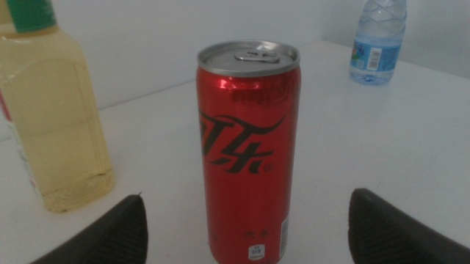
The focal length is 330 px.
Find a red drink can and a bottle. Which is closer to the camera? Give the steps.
Red drink can: at (248, 70), depth ≈ 15.3 cm
Bottle: at (380, 28), depth ≈ 45.5 cm
Comparison: 15.3 < 45.5
Closer: red drink can
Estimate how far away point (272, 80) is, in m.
0.155
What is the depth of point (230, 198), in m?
0.189
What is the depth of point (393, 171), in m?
0.330
